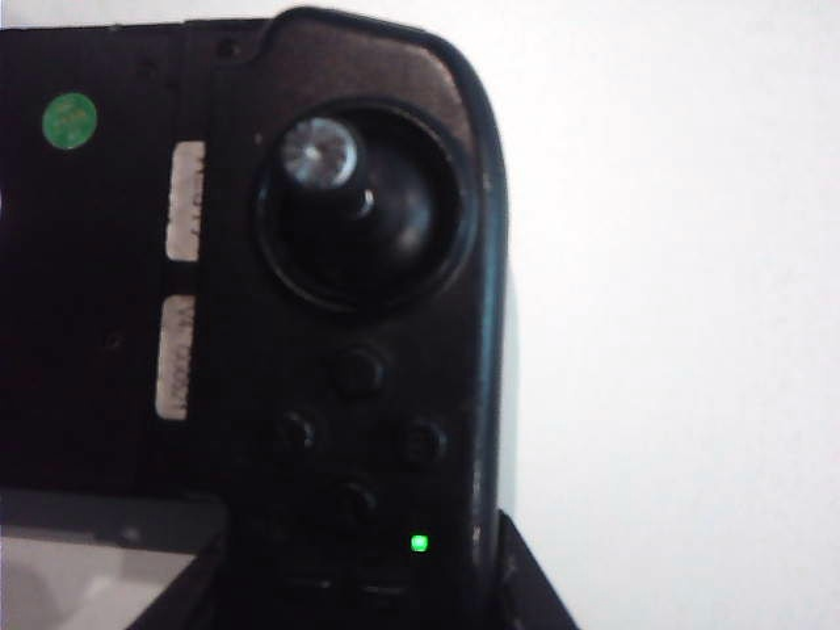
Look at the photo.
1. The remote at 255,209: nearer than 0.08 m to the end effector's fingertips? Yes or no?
yes
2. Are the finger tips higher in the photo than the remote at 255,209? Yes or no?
no
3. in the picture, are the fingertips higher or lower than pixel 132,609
higher
